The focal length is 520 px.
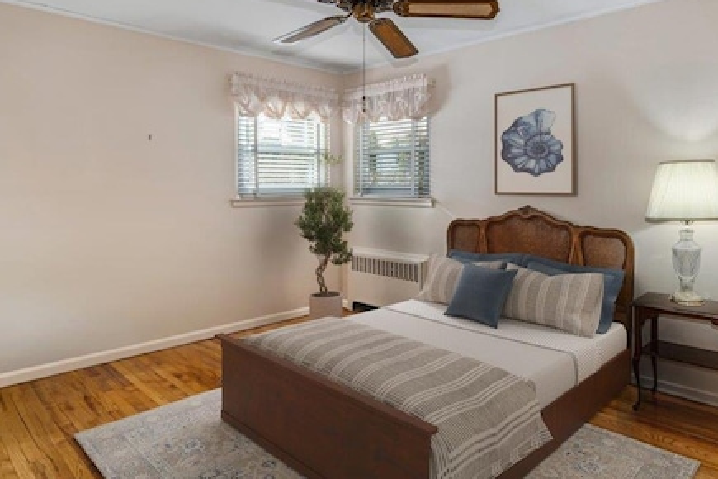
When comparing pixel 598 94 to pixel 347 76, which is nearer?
pixel 598 94

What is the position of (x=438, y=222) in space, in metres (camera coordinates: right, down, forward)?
(0.72, -0.16, 4.63)

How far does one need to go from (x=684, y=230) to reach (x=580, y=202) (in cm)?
79

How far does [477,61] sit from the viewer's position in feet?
13.7

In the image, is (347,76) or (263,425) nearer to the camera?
(263,425)

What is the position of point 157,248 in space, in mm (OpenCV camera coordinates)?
(-1618, 58, 4437)

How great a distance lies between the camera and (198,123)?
4566 mm

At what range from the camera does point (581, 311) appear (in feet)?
10.1

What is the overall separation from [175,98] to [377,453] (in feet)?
11.2

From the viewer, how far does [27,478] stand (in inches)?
108

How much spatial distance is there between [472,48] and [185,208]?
2784 millimetres

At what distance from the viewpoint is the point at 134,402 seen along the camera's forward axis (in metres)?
3.52

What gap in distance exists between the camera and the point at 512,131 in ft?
13.0

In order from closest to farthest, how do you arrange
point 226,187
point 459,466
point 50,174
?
point 459,466 < point 50,174 < point 226,187

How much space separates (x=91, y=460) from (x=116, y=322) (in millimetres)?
1595

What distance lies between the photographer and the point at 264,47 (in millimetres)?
4608

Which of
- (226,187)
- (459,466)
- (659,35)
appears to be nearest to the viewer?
(459,466)

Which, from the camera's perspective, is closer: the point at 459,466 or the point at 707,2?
the point at 459,466

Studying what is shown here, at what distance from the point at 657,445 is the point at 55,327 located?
3.98 m

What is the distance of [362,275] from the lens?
5.36m

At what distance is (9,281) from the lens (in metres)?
3.80

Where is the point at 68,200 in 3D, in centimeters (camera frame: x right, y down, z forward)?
(-207, -30, 396)

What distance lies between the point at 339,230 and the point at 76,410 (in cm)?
235
